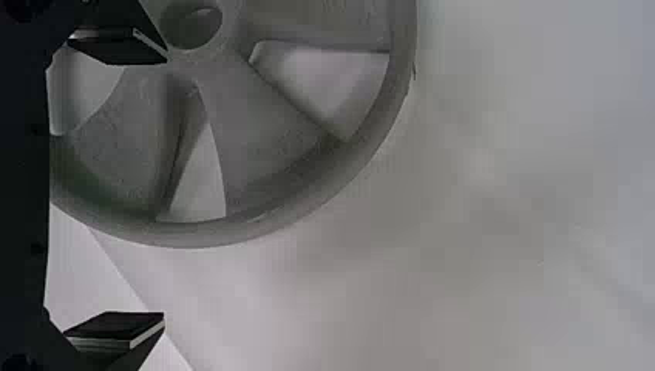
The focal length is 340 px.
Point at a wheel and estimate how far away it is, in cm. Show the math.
Pixel: (289, 159)
Opposite edges: (84, 123), (393, 123)
Span in pixels = 393 - 84 = 309 px
True span: about 21.1 cm
Distance from the camera = focal length * true span / span in pixels = 340 * 21.1 / 309 = 23.2 cm
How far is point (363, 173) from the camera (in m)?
0.233
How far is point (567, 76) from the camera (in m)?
0.234
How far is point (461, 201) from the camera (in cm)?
22.4
